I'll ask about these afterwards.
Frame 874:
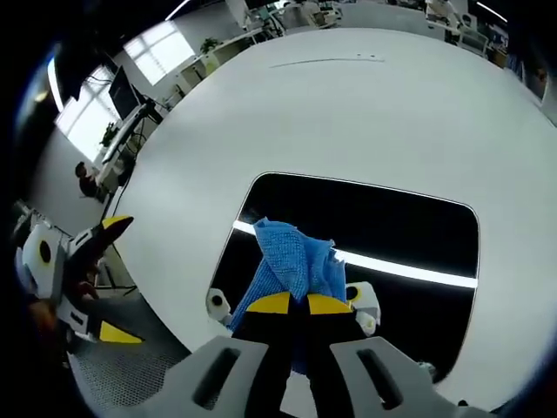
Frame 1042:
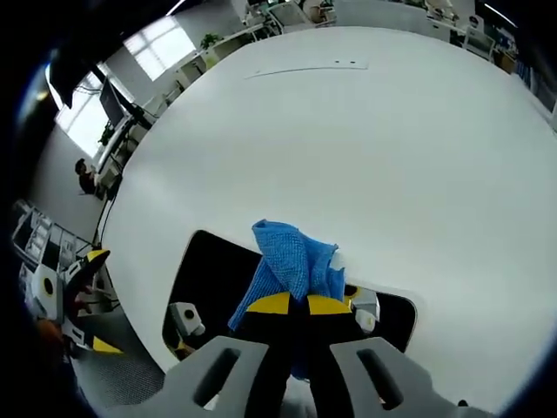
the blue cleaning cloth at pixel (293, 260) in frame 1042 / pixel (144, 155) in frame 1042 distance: 55.2 centimeters
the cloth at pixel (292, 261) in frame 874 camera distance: 10.9 centimeters
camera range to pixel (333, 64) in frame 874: 29.8 centimeters
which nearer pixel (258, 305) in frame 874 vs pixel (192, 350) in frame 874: Pixel (258, 305) in frame 874
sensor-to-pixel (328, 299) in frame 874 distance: 9.5 centimeters
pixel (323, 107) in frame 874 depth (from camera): 22.9 centimeters
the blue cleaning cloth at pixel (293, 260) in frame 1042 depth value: 10.9 centimeters
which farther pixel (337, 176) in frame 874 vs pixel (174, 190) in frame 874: Pixel (174, 190) in frame 874
